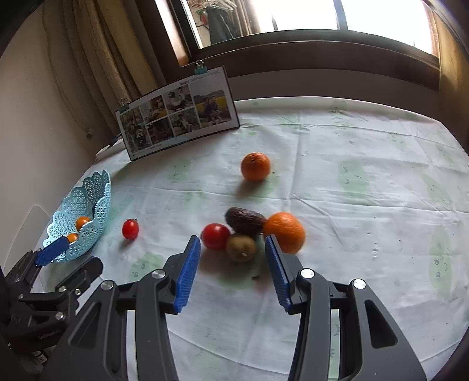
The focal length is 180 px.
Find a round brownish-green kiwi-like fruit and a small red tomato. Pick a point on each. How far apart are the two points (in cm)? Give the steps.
Round brownish-green kiwi-like fruit: at (241, 248), depth ≈ 15.1 cm
Small red tomato: at (215, 234), depth ≈ 16.8 cm
Gap in the image plane ≈ 2.5 cm
Depth gap = 16.8 − 15.1 = 1.7 cm
Straight-line distance = √(gap in the image plane² + depth gap²) = √(2.5² + 1.7²) = 3.0 cm
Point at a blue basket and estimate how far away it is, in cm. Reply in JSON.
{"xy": [90, 200], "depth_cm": 30.9}
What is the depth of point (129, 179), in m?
0.349
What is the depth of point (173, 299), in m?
0.064
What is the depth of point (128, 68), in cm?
57.3
